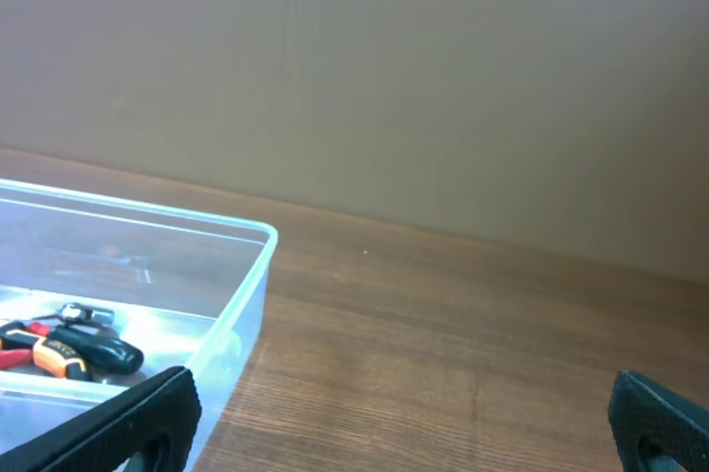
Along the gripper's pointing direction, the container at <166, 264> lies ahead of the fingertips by 23.1 centimeters.
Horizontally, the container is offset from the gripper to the left.
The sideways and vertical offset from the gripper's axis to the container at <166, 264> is 19.7 centimeters to the left and 9.5 centimeters down.
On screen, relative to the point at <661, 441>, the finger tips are higher.
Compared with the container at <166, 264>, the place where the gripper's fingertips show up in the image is lower.
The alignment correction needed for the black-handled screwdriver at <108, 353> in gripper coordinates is 20.6 centimeters to the left and 12.4 centimeters down.
